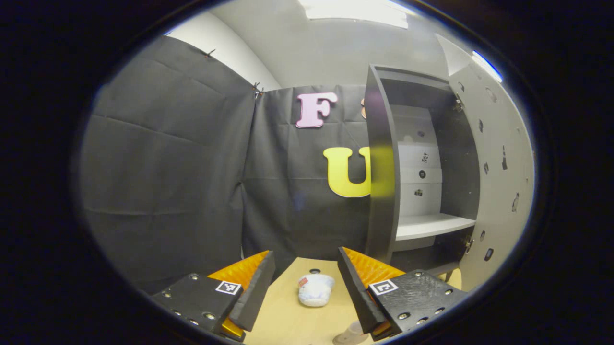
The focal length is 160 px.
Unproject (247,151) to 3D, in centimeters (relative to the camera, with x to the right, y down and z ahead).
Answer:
(-41.1, -18.5, 100.1)

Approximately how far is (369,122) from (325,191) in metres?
0.508

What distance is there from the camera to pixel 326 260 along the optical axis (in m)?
0.856

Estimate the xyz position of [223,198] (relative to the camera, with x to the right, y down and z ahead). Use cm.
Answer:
(-49.3, 15.9, 80.7)

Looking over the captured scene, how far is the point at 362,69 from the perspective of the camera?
5.753 ft

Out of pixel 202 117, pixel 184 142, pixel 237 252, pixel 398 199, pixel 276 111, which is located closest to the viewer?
pixel 398 199

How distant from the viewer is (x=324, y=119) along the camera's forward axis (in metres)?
0.977

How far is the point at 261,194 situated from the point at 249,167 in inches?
8.68

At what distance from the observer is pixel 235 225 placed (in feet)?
2.868

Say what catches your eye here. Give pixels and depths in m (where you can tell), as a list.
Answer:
- white shelf (431, 225): 0.393 m
- bottle (315, 289): 0.405 m
- wooden desk (288, 321)
- cabinet (383, 191): 0.456 m

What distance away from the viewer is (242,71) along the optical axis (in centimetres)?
129.6

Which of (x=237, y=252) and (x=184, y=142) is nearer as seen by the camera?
(x=184, y=142)

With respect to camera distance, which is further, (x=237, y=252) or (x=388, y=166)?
(x=237, y=252)

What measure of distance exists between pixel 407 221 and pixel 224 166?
3.320ft

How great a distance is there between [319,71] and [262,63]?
0.928 metres

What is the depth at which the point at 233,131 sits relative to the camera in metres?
0.901

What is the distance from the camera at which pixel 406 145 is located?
64.2 centimetres

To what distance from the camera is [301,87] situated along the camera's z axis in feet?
3.435
